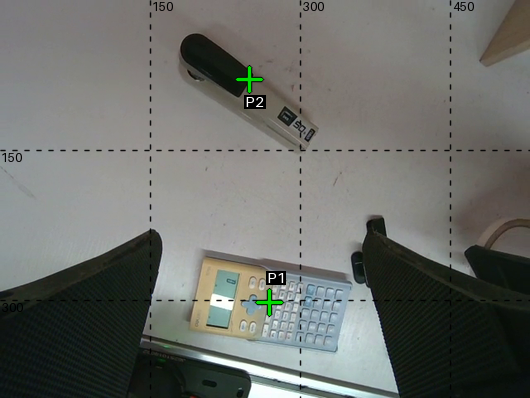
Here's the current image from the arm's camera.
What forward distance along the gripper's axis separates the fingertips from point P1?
0.050 meters.

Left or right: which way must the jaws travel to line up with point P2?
Left.

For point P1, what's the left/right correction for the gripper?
0.006 meters to the right.

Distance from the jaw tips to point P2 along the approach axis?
0.182 meters.

